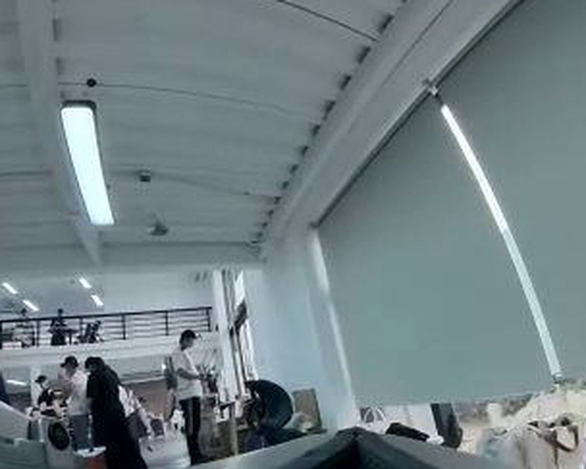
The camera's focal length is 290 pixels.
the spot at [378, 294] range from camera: 2.020 m
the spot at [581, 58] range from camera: 0.827 m
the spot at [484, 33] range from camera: 1.302 m
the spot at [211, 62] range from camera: 1.809 m
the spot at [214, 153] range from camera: 2.504 m
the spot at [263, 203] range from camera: 3.241 m
